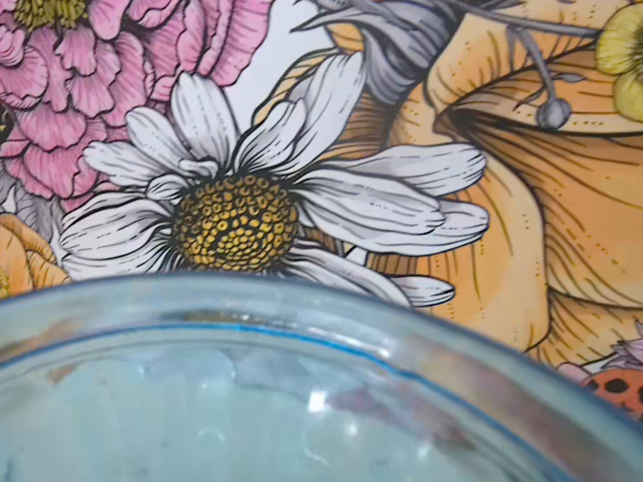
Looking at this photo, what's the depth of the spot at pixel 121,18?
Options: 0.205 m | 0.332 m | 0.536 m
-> 0.332 m
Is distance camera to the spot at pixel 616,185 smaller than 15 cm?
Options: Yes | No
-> No
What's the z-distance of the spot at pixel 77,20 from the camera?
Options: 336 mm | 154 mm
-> 336 mm
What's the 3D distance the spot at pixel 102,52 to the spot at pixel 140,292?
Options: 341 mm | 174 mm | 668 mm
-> 341 mm
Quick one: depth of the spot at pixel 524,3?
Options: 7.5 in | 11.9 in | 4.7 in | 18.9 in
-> 11.9 in
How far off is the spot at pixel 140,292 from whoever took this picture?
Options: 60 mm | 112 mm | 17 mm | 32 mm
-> 60 mm
